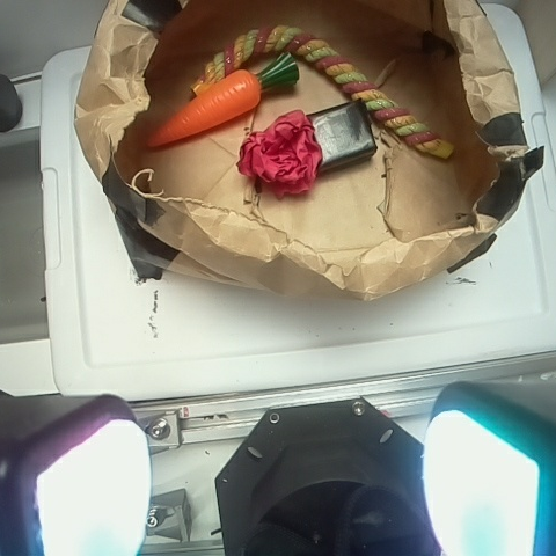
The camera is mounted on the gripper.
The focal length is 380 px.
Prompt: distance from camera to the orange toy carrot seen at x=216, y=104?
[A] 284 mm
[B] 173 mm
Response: A

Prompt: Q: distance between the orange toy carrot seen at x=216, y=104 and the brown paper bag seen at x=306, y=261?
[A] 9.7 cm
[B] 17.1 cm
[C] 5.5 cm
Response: B

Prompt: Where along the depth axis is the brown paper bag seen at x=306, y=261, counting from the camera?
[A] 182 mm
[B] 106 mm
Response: A

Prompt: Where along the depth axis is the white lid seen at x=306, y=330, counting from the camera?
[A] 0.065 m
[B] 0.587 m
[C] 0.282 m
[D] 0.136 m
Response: C

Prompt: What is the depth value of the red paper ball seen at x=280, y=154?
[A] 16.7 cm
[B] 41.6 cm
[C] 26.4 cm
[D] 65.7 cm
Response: C

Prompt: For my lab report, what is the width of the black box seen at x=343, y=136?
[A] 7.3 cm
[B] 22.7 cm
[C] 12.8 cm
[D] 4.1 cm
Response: D

